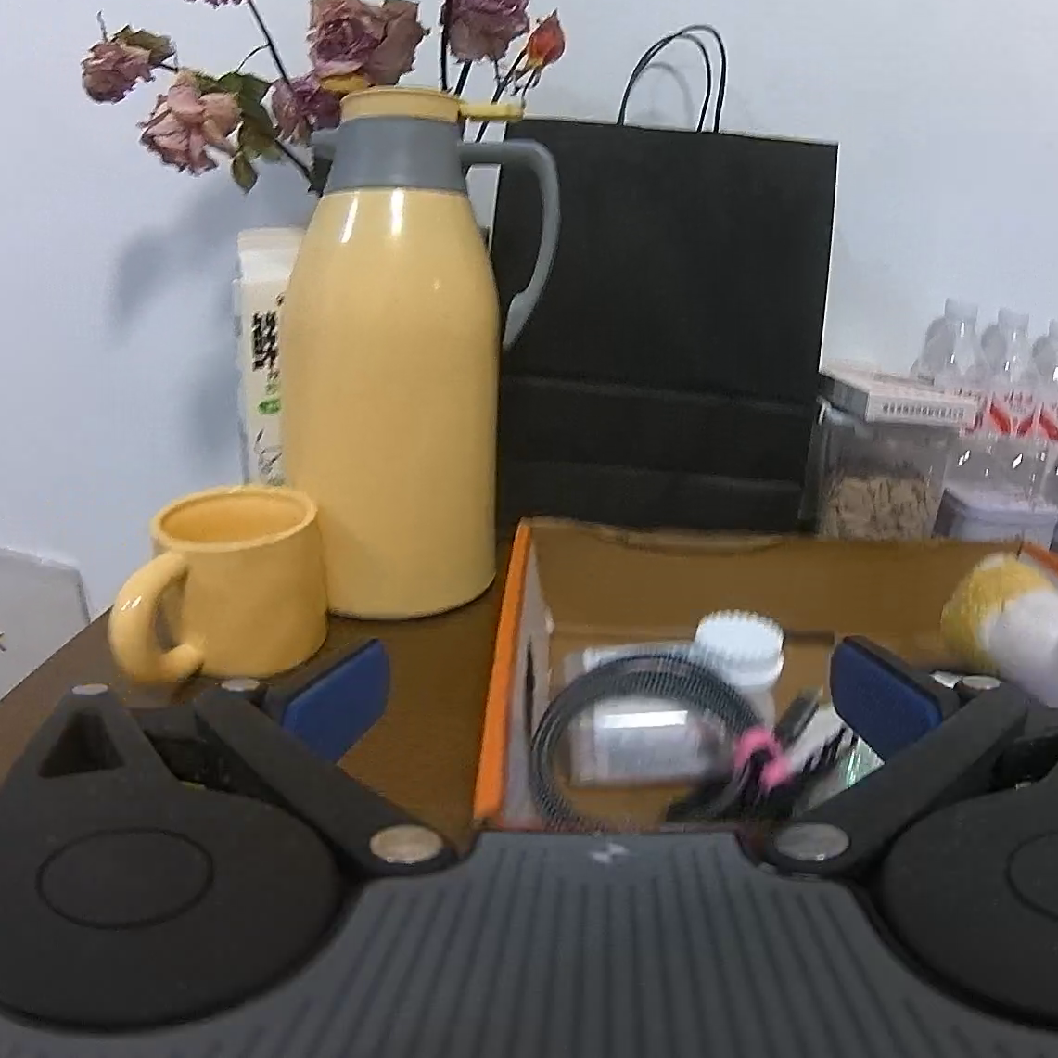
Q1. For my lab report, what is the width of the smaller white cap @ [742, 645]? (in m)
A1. 0.038

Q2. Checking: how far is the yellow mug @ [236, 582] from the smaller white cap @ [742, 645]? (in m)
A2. 0.233

